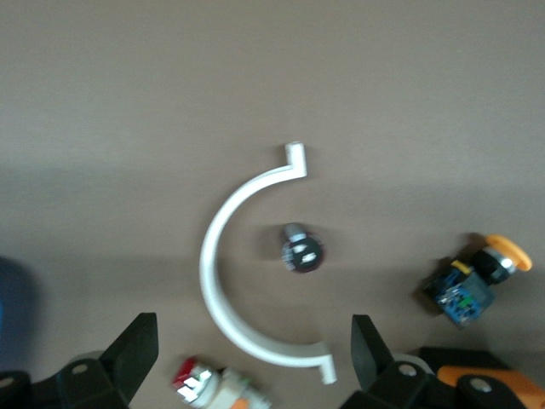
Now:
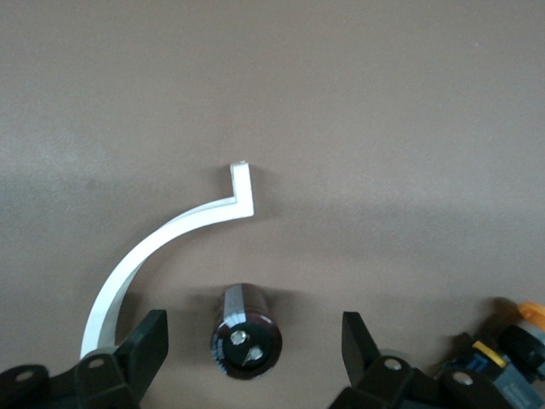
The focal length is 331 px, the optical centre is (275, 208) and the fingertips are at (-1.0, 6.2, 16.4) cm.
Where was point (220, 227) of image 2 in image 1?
[281, 185]
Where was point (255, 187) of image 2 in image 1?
[303, 158]
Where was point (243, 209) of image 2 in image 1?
[297, 172]
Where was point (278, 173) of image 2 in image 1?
[318, 148]
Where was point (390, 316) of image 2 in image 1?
[395, 246]
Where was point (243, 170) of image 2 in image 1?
[298, 148]
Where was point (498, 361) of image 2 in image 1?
[465, 271]
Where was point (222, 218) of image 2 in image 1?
[284, 179]
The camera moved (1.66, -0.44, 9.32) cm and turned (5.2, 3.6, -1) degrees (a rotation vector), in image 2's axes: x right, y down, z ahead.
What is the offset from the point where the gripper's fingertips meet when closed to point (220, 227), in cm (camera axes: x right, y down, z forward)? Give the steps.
Match in image 1: (281, 185)
Lens distortion: small
With the camera's turn undone = (281, 185) rotated by (-5.2, -3.6, 1) degrees = (260, 215)
Disparity in x = 260 − 220 = 40 px
Pixels from centre = 260 − 275 = -15 px
Depth = (focal length × move right − pixels from centre × move ahead) / disparity = (331 × 1.66 − (-15) × 9.32) / 40 = (549.46 − (-139.8)) / 40 = 689.26 / 40 = 17.2 cm
Right of the camera = (x − centre x) × depth / focal length = (220 − 275) × 17.2 / 331 = -2.9 cm
Down from the camera = (y − centre y) × depth / focal length = (227 − 208) × 17.2 / 331 = 1.0 cm
From the fingertips = (right, down, depth) − fingertips = (-2.9, 1.0, 17.2) − (-1.0, 6.2, 16.4) = (-1.9, -5.2, 0.8) cm
Between the fingers? no
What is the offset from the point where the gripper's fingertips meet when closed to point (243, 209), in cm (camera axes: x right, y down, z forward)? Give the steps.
Match in image 1: (297, 172)
Lens distortion: small
With the camera's turn undone = (297, 172) rotated by (-5.2, -3.6, 1) degrees = (276, 202)
Disparity in x = 276 − 243 = 33 px
Pixels from centre = 276 − 275 = 1 px
Depth = (focal length × move right − pixels from centre × move ahead) / disparity = (331 × 1.66 − 1 × 9.32) / 33 = (549.46 − 9.32) / 33 = 540.14 / 33 = 16.4 cm
Right of the camera = (x − centre x) × depth / focal length = (243 − 275) × 16.4 / 331 = -1.6 cm
Down from the camera = (y − centre y) × depth / focal length = (209 − 208) × 16.4 / 331 = 0.0 cm
From the fingertips = (right, down, depth) − fingertips = (-1.6, 0.0, 16.4) − (-1.0, 6.2, 16.4) = (-0.6, -6.2, 0.0) cm
Between the fingers? no
